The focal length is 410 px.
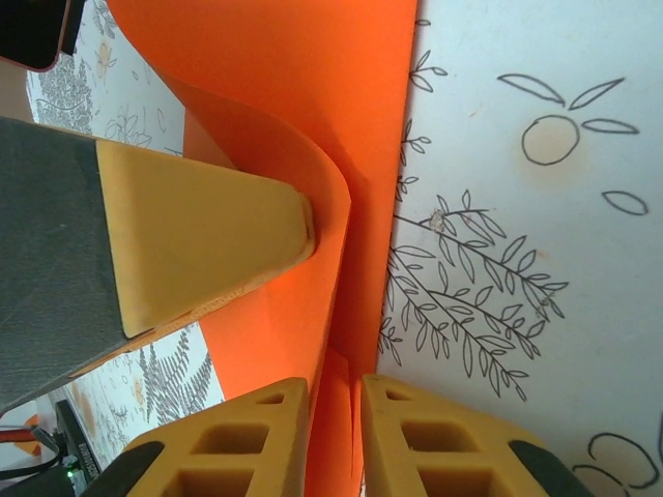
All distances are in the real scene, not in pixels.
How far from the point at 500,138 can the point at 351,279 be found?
0.046 metres

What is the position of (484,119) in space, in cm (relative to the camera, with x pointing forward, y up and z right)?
(7.2, 2.3, 2.7)

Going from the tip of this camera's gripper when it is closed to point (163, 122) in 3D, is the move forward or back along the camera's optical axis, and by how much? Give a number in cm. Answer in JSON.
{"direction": "forward", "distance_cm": 7.4}

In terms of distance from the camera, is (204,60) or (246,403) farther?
(204,60)

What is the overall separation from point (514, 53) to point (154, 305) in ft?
0.246

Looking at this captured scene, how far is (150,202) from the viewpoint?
0.235 feet

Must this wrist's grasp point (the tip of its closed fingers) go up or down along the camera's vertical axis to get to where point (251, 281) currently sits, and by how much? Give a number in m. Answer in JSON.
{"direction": "up", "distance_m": 0.027}

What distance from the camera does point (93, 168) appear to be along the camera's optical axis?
70 millimetres

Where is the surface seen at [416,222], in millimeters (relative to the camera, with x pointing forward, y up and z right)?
(86, 5, 18)

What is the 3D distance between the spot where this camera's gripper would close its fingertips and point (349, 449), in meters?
0.023

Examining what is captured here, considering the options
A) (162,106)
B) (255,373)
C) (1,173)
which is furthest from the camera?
(162,106)

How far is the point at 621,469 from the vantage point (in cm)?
6.4

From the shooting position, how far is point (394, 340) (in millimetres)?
94

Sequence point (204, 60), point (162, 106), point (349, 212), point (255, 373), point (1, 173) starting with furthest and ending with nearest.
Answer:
point (162, 106) > point (255, 373) > point (204, 60) > point (349, 212) > point (1, 173)

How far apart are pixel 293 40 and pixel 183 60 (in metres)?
0.038

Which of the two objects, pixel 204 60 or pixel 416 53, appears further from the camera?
pixel 204 60

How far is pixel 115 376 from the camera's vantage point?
27.3cm

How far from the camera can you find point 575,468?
0.227 feet

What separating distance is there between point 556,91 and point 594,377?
0.046m

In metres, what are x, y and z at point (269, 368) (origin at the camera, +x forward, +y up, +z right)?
(0.129, -0.038, -0.020)

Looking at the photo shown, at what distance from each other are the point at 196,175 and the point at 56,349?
38 mm

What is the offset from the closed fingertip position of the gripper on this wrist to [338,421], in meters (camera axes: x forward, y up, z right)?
(0.014, -0.012, 0.001)

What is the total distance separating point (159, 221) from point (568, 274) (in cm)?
7.0

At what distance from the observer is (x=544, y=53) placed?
0.064 meters

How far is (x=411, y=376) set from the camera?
3.62 inches

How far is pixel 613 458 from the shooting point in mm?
65

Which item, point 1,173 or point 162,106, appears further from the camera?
point 162,106
